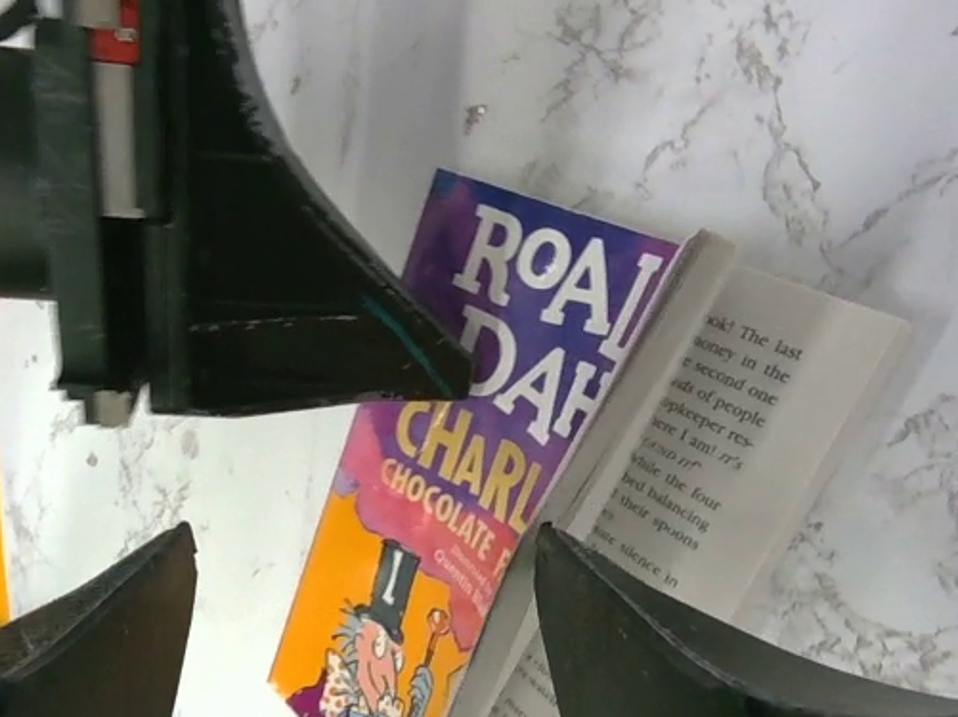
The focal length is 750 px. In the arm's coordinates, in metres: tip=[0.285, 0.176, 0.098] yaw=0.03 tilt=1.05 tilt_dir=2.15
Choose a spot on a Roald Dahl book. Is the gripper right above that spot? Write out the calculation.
Roald Dahl book: pixel (544, 289)
Spot straight below the gripper: (530, 516)
Offset right in the picture ~ 0.003 m
Offset up in the picture ~ 0.060 m
Picture right, in the arm's axes = (cos(yaw), sin(yaw)) = (cos(0.03), sin(0.03)) = (1.000, 0.030)
Picture up, in the arm's axes = (-sin(yaw), cos(yaw)) = (-0.030, 1.000)
Move = offset right * picture right + offset up * picture up = 0.003 * (1.000, 0.030) + 0.060 * (-0.030, 1.000) = (0.001, 0.060) m
New position = tip + move = (0.285, 0.176) + (0.001, 0.060) = (0.286, 0.236) m
Distance to move = sqrt(0.001**2 + 0.060**2) = 0.060 m
Lined up (within 0.02 m)? 0.060 >= 0.02, so no
